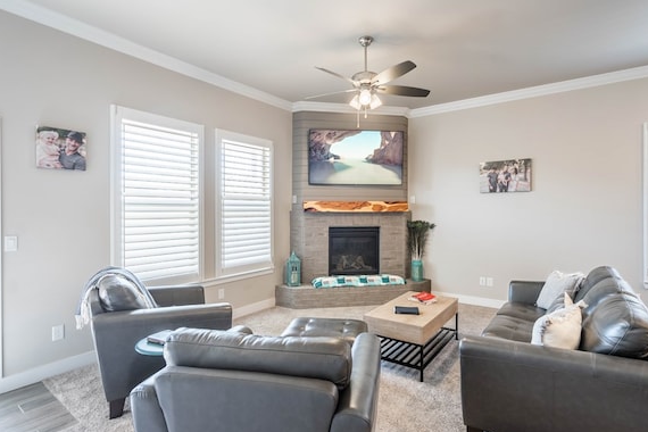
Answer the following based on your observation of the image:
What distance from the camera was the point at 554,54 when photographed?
3623 mm

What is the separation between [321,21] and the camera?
120 inches

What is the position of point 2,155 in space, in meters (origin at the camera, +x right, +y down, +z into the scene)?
(-2.45, -0.46, 2.77)

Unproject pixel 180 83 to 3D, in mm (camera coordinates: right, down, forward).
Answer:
(-1589, -1469, 3962)

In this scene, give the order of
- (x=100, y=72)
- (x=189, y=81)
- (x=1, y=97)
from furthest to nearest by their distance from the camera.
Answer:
(x=189, y=81), (x=100, y=72), (x=1, y=97)

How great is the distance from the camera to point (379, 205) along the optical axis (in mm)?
5422

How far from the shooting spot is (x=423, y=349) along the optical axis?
9.69ft

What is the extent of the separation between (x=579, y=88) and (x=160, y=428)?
17.7ft

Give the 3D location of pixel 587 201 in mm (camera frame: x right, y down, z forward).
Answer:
(3306, -178, 4327)

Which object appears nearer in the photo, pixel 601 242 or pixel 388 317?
pixel 388 317

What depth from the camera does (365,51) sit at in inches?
139

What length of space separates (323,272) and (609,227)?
3.74 meters

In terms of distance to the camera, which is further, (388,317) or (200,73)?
(200,73)

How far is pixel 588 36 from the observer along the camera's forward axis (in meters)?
3.25

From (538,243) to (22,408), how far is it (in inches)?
219

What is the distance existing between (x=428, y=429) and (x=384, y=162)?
12.9 feet

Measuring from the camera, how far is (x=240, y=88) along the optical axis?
4591 mm

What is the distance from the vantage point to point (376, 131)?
17.8 ft

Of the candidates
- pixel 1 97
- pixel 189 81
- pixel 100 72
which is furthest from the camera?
pixel 189 81

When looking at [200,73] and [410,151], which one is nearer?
[200,73]

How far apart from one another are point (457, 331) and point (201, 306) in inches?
108

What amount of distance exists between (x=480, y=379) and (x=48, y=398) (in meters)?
3.06

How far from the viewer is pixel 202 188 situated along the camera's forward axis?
420 centimetres
